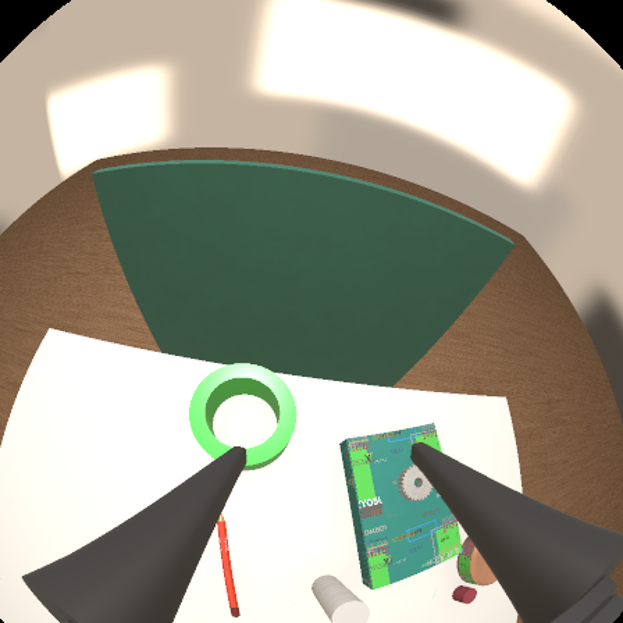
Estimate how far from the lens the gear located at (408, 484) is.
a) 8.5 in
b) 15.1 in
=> a
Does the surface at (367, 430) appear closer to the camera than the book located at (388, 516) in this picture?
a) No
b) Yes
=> a
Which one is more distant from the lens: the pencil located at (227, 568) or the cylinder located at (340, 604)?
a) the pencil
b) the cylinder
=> a
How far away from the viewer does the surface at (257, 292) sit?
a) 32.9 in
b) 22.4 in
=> b
